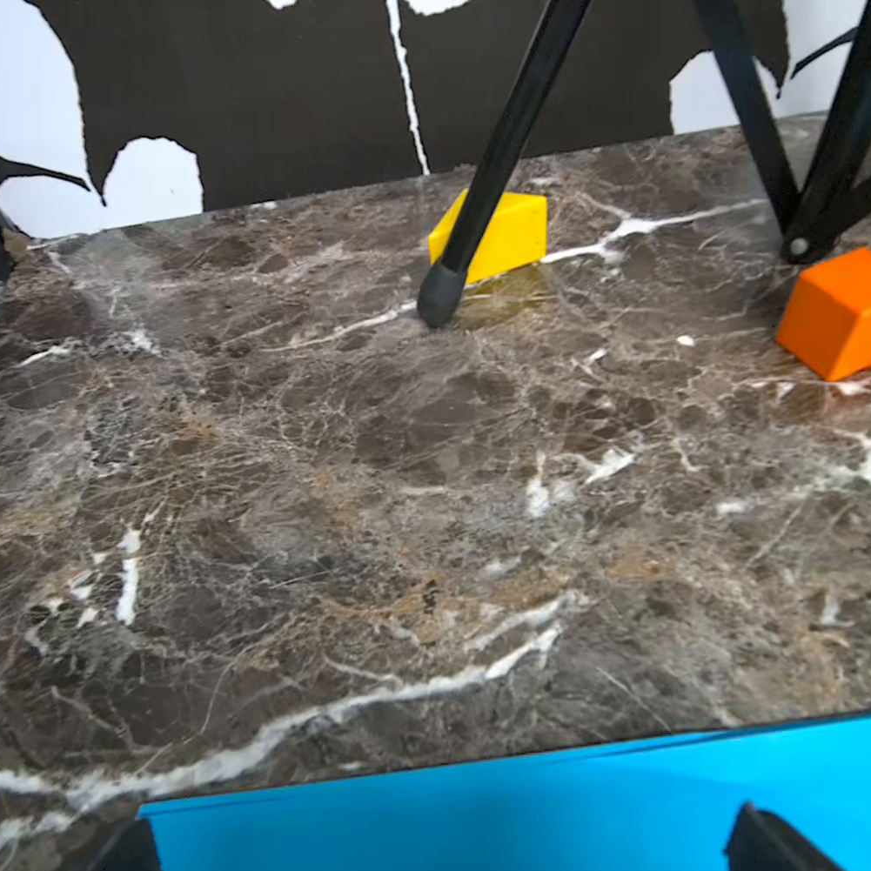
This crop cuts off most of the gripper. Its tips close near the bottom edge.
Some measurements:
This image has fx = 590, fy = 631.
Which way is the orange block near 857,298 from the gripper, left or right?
Right
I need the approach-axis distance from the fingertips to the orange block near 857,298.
Approx. 15.0 centimeters
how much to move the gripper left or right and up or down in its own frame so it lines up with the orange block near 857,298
Right by 14.8 centimeters, then up by 5.7 centimeters
